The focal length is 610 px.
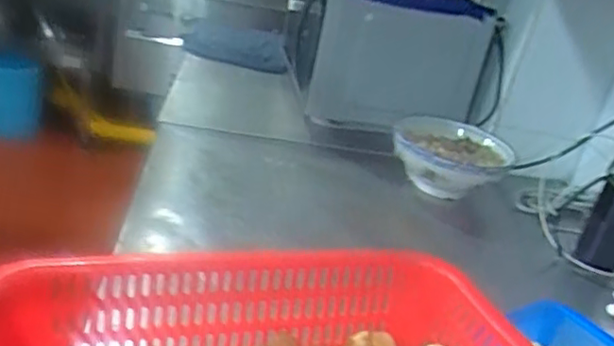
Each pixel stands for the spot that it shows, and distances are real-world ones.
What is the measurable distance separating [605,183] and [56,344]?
31.23 inches

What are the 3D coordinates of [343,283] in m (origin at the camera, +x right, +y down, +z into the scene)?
(0.035, 0.107, 0.596)

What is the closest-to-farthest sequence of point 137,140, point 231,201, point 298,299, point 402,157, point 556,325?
point 298,299 → point 556,325 → point 231,201 → point 402,157 → point 137,140

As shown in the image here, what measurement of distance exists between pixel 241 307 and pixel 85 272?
13.9cm

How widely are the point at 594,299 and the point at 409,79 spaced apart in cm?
54.3

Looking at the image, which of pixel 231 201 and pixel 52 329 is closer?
pixel 52 329

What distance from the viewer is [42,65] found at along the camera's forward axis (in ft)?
8.118

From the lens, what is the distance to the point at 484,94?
1262 mm

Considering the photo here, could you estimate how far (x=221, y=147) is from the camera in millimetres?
1121

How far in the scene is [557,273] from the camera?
0.991 meters

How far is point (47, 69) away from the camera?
8.363 feet

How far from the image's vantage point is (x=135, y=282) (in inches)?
20.28

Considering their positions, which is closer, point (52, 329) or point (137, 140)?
point (52, 329)

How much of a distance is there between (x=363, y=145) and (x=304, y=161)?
0.400ft

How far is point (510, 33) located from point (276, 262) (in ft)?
2.737

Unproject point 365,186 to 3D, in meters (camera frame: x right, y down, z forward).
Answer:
(0.105, 0.025, 1.115)

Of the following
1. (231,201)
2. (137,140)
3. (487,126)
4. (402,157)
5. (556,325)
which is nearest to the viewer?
(556,325)

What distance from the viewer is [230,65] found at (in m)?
1.657

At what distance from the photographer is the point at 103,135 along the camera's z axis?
2.766 metres

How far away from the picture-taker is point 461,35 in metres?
1.164

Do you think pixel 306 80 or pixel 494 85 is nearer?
pixel 494 85

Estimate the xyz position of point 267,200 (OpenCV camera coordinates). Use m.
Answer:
(-0.064, 0.046, 1.010)

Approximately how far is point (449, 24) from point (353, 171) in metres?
0.328
